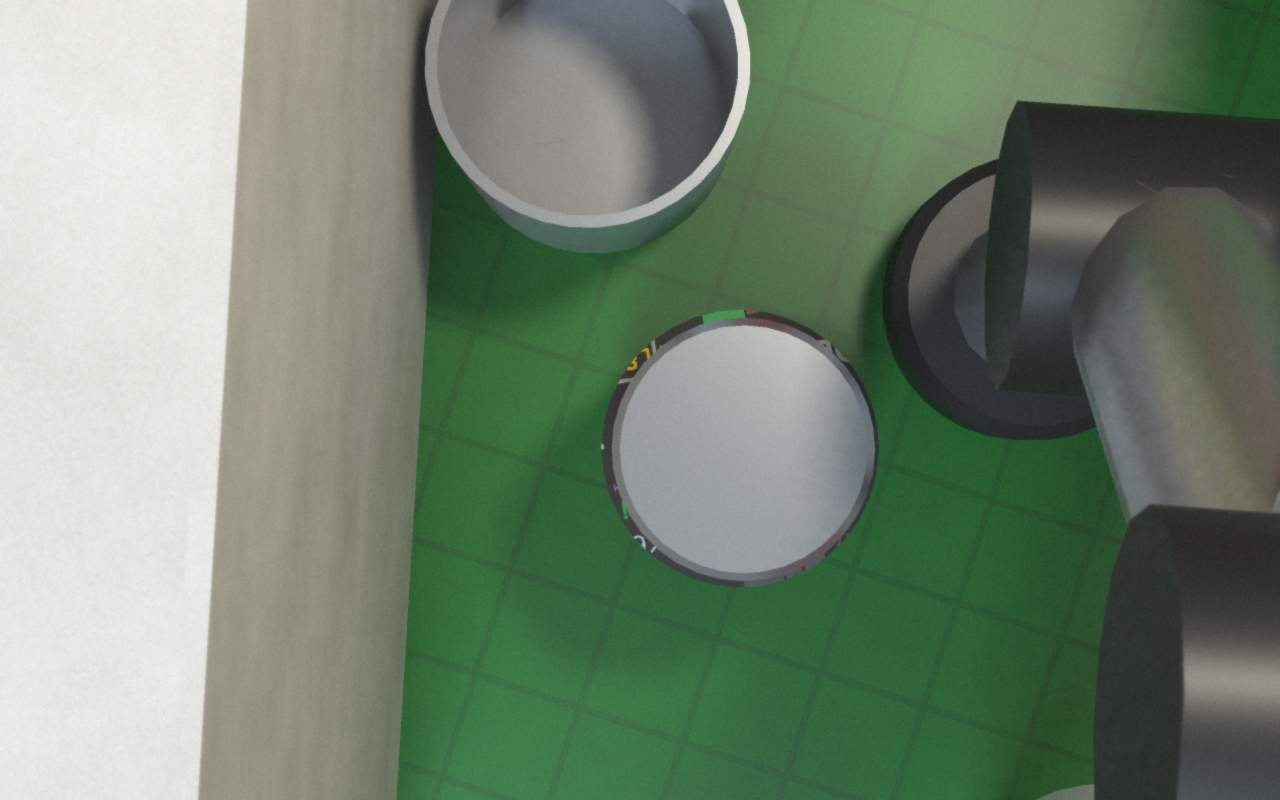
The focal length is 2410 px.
The range from the camera to the jar seen at 740,448 is 23 inches.
The range from the camera to point 1001,410 is 26 inches.
The range from the camera to point 630,311 is 27 inches.
